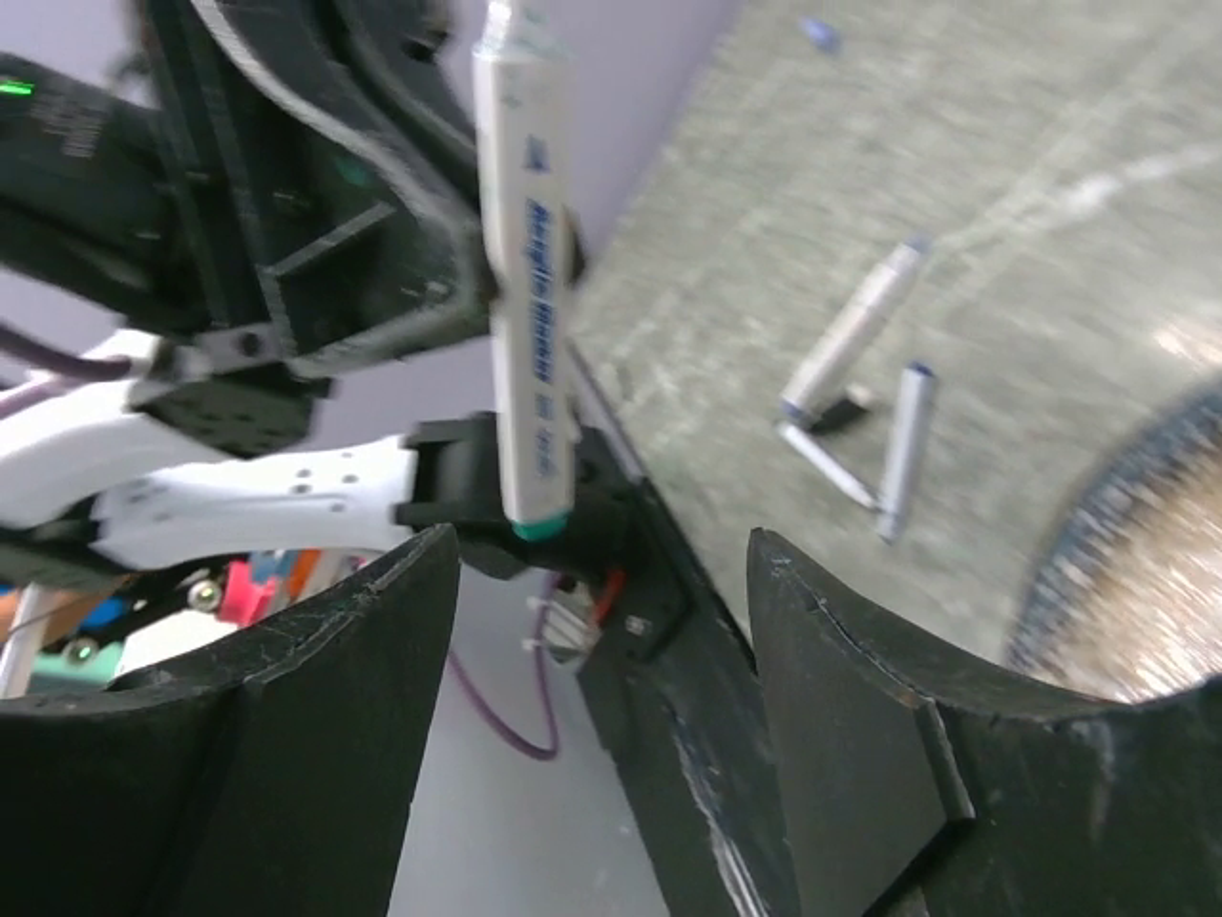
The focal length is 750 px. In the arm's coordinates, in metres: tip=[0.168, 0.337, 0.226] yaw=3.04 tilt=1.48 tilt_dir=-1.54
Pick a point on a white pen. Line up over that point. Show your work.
White pen: at (842, 478)
Spot straight below the gripper: (1114, 694)
Offset right in the picture ~ -0.088 m
Offset up in the picture ~ 0.120 m
Picture right, in the arm's axes = (cos(yaw), sin(yaw)) = (cos(3.04), sin(3.04)) = (-0.995, 0.101)
Picture up, in the arm's axes = (-sin(yaw), cos(yaw)) = (-0.101, -0.995)
Move = offset right * picture right + offset up * picture up = -0.088 * (-0.995, 0.101) + 0.120 * (-0.101, -0.995) = (0.075, -0.128) m
Target = tip + move = (0.168, 0.337) + (0.075, -0.128) = (0.243, 0.209) m
Distance to move = sqrt(0.075**2 + (-0.128)**2) = 0.148 m
Lined up already (within 0.02 m)? 0.148 >= 0.02, so no
